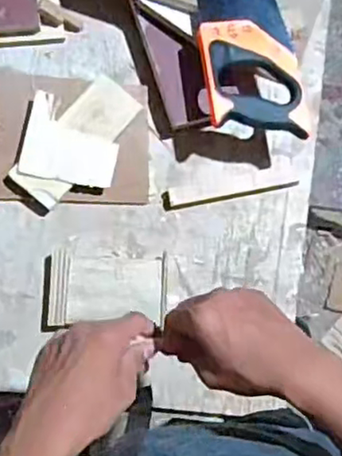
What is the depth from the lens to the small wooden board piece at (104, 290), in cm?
73.6
